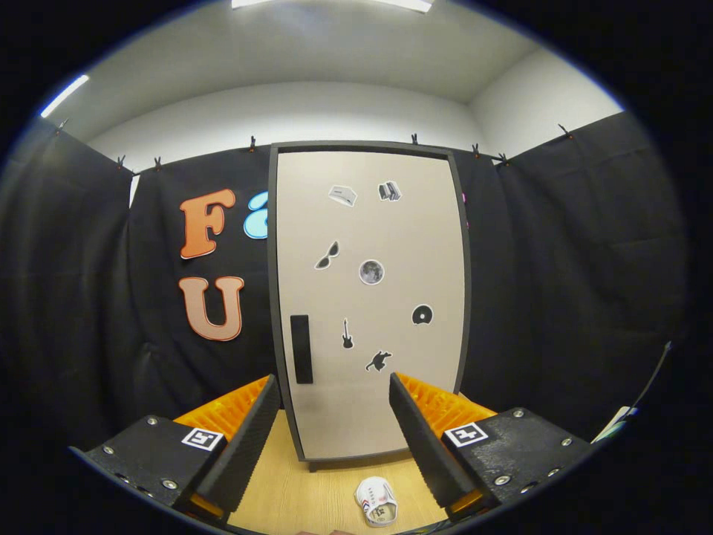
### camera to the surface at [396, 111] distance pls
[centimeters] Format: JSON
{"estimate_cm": 113.5}

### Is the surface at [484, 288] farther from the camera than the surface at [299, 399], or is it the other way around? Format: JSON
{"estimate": "surface at [484, 288]"}

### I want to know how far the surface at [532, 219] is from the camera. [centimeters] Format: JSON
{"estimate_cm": 91.5}

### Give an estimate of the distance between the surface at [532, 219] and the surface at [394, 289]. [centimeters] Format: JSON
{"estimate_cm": 97.4}

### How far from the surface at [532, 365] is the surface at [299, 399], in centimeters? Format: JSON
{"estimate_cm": 115.3}

